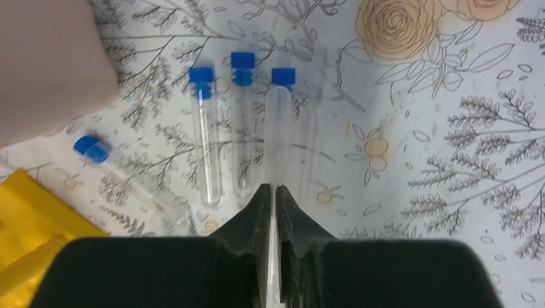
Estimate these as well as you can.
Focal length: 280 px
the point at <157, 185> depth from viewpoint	18.4cm
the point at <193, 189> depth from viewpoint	18.1cm
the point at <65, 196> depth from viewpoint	19.8cm
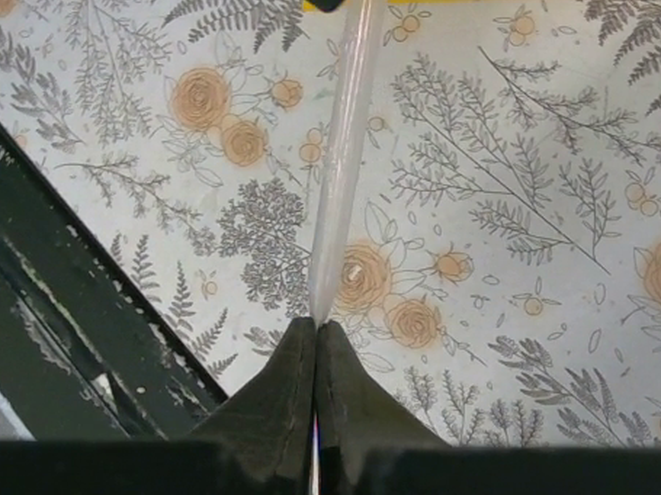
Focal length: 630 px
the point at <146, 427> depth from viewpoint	39.8cm
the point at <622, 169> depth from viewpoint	32.4cm
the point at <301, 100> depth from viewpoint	37.1cm
